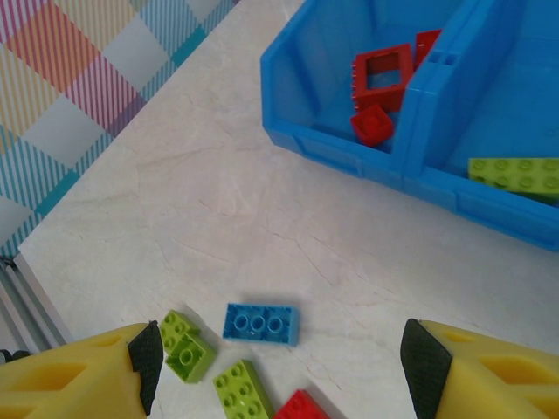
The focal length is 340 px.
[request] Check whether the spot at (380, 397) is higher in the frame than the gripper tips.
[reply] no
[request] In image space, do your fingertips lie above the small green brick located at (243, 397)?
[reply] yes
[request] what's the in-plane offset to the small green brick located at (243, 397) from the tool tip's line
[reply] 2.8 cm to the left; 18.3 cm down
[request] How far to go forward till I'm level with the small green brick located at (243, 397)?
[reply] 11.1 cm
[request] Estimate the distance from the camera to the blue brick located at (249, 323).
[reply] 30.0 cm
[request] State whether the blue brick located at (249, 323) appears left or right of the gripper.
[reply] left
